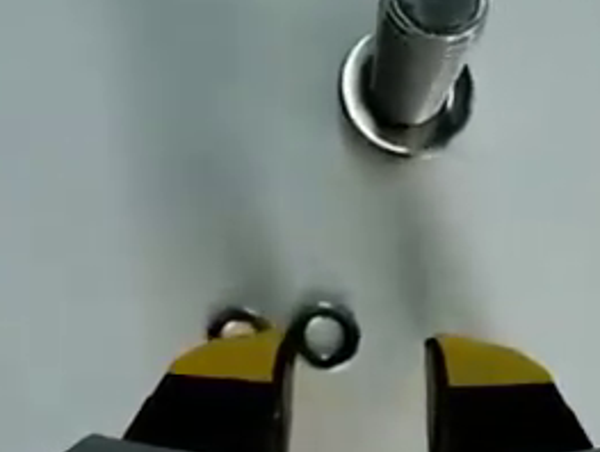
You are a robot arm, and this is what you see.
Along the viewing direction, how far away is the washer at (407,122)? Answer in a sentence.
By my estimate, the washer at (407,122) is 0.115 m from the camera.
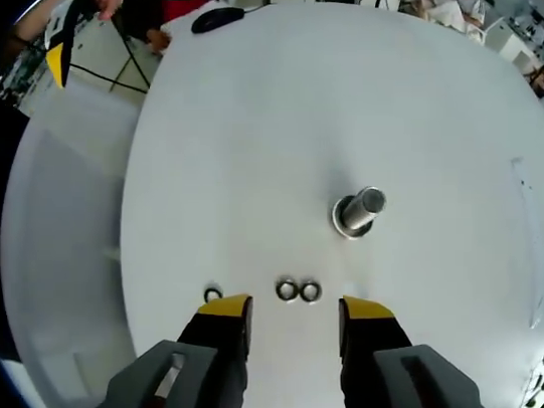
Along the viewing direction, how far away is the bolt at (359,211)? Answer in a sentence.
By my estimate, the bolt at (359,211) is 0.124 m from the camera.
